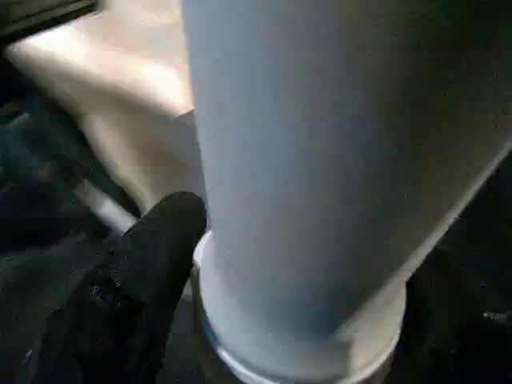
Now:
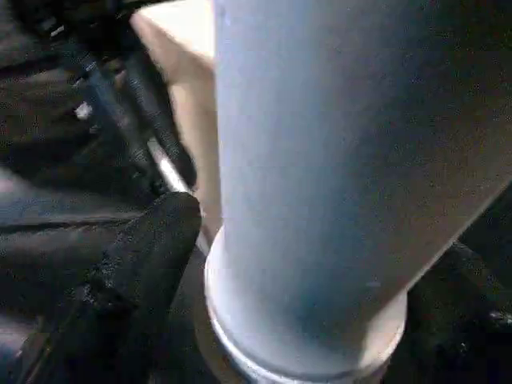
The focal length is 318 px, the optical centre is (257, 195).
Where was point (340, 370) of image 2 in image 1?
moved
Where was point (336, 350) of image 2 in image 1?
moved
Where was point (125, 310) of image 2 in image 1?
on the gripper
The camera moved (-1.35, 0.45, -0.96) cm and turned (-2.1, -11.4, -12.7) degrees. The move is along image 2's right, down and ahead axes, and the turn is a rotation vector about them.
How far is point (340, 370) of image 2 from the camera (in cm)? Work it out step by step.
Same point in image 1: it moved, so can't triangulate
Estimated depth ≈ 7.5 cm
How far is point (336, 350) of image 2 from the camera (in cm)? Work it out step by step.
Same point in image 1: it moved, so can't triangulate
Estimated depth ≈ 7.3 cm
